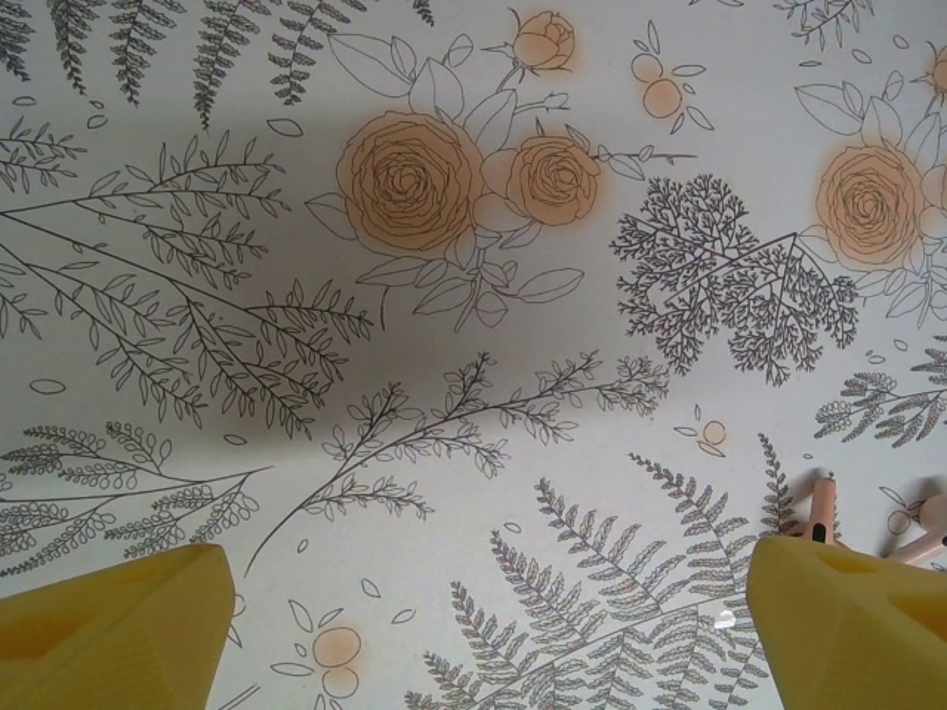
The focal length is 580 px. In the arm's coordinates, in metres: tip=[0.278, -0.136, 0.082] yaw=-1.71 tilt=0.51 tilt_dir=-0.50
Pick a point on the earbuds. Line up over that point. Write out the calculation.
Earbuds: pixel (819, 506)
Where the gripper would land: (440, 486)
Offset right in the image ≈ 0.117 m
Offset up in the image ≈ -0.012 m
Image right, in the arm's axes = (cos(yaw), sin(yaw)) = (cos(-1.71), sin(-1.71)) = (-0.139, -0.990)
Image up, in the arm's axes = (-sin(yaw), cos(yaw)) = (0.990, -0.139)
Move = offset right × image right + offset up × image up = 0.117 × (-0.139, -0.990) + (-0.012) × (0.990, -0.139) = (-0.028, -0.114) m
Goal = tip + move = (0.278, -0.136) + (-0.028, -0.114) = (0.250, -0.250) m
Length of the move = √((-0.028)² + (-0.114)²) = 0.117 m
Lined up to begin with (within 0.02 m)? 0.117 ≥ 0.02, so no
